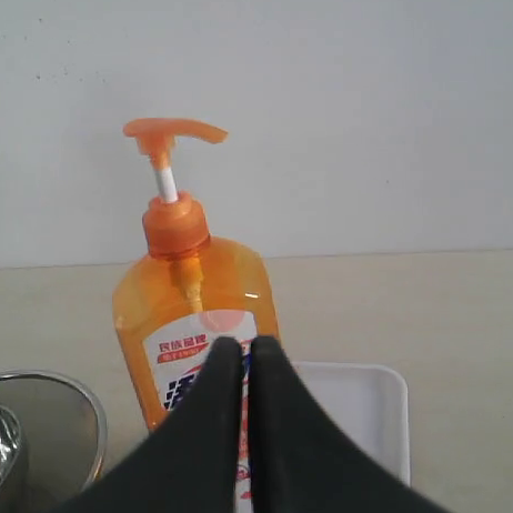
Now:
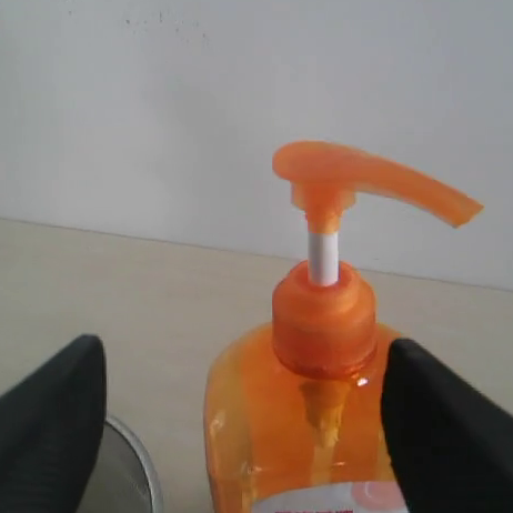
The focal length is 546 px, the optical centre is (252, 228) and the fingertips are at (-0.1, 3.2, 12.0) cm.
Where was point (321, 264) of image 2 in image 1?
[164, 190]
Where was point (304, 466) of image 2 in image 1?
[170, 310]
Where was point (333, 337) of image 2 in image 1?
[176, 230]
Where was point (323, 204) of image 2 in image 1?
[158, 150]
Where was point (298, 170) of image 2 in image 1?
[137, 130]
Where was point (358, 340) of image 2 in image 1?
[193, 231]
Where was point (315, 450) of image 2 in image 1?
[176, 299]
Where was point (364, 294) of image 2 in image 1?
[195, 206]
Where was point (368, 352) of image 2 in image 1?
[202, 240]
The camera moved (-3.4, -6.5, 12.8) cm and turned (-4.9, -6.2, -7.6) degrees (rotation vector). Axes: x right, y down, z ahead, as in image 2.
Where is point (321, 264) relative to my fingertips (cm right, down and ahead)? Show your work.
Same point in image 1: (164, 190)
Lens distortion: small
Corrected for the turn = (164, 190) rotated by (4.9, 6.2, 7.6) degrees = (232, 136)
Shift in y = 136 - 264 = -128 px
Pixels from centre = 136 - 228 = -92 px
Depth = (focal length × move down - pixels from centre × move ahead) / shift = (546 × (-6.5) - (-92) × 12.8) / (-128) = (-3549 - (-1177.6)) / (-128) = -2371.4 / (-128) = 18.5 cm
Right of the camera = (x - centre x) × depth / focal length = (321 - 252) × 18.5 / 546 = 2.3 cm
Down from the camera = (y - centre y) × depth / focal length = (264 - 228) × 18.5 / 546 = 1.2 cm
Offset = (right, down, depth) - fingertips = (2.3, 1.2, 18.5) - (-0.1, 3.2, 12.0) = (2.4, -2.0, 6.5) cm
Between the fingers? no
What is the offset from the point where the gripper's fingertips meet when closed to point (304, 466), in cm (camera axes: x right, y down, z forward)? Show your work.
Same point in image 1: (170, 310)
Lens distortion: small
Corrected for the turn = (170, 310) rotated by (4.9, 6.2, 7.6) degrees = (223, 255)
Shift in y = 255 - 466 = -211 px
Pixels from centre = 255 - 228 = 27 px
Depth = (focal length × move down - pixels from centre × move ahead) / shift = (546 × (-6.5) - 27 × 12.8) / (-211) = (-3549 - 345.6) / (-211) = -3894.6 / (-211) = 18.5 cm
Right of the camera = (x - centre x) × depth / focal length = (304 - 252) × 18.5 / 546 = 1.8 cm
Down from the camera = (y - centre y) × depth / focal length = (466 - 228) × 18.5 / 546 = 8.1 cm
Offset = (right, down, depth) - fingertips = (1.8, 8.1, 18.5) - (-0.1, 3.2, 12.0) = (1.9, 4.9, 6.5) cm
Between the fingers? no
